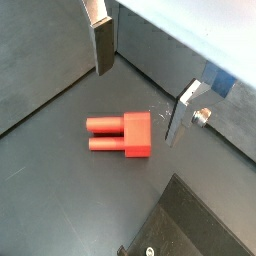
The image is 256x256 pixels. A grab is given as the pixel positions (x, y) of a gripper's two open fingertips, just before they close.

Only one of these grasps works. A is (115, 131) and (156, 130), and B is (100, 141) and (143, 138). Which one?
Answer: A

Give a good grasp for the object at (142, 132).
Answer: [[112, 138], [162, 141]]

